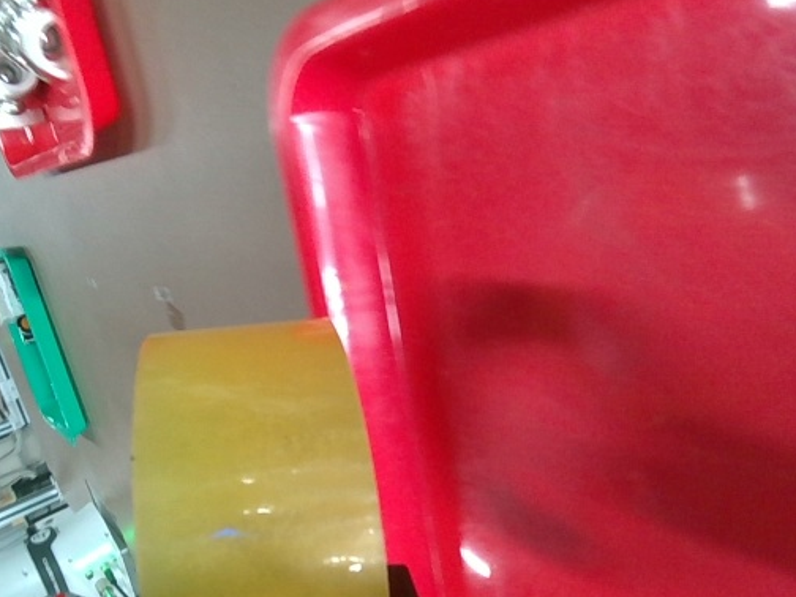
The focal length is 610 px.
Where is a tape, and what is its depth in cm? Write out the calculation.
Pixel: (255, 498)
Edge pixels: (135, 550), (379, 517)
Apparent size = √((379 - 135)² + (550 - 517)²) = 246 px
Physical size ≈ 5.0 cm
Distance = focal length · physical size / apparent size = 610 · 5.0 / 246 = 12.4 cm
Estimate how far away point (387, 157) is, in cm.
24.2
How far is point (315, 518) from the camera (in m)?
0.125
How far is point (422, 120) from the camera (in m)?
0.221
